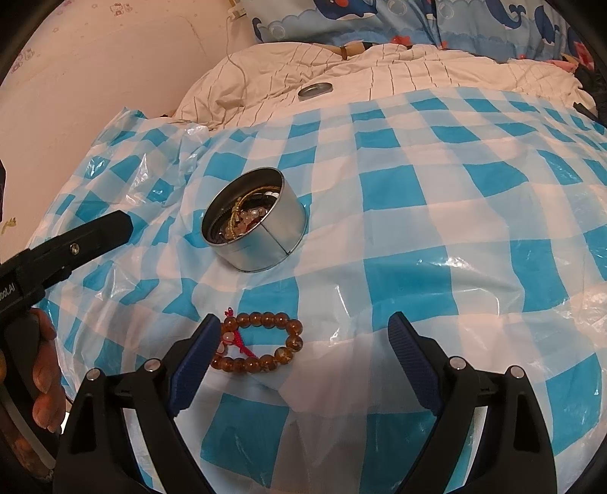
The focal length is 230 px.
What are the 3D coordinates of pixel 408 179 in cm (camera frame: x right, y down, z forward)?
(9.7, -7.0, 19.5)

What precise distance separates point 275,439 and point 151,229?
37.1cm

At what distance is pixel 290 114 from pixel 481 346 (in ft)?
1.708

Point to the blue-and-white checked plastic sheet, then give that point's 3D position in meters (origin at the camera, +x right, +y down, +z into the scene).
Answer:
(436, 189), at (0.116, -0.057, 0.178)

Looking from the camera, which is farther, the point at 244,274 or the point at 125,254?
the point at 125,254

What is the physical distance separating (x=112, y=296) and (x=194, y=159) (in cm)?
26.4

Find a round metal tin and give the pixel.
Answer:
[254,220]

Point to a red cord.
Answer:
(239,342)

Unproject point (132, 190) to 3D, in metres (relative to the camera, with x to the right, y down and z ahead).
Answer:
(-0.331, -0.123, 0.347)

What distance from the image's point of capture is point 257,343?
166 mm

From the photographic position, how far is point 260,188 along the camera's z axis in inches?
9.42

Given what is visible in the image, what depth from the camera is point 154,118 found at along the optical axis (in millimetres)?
434

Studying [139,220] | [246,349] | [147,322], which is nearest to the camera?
[246,349]

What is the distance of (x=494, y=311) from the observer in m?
0.108

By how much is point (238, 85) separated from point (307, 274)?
77.7 cm

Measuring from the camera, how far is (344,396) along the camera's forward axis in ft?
0.353

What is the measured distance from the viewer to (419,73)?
0.429 metres

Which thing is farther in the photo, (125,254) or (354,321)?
(125,254)

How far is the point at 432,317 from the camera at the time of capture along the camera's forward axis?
0.123m

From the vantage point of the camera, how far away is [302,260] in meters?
0.192
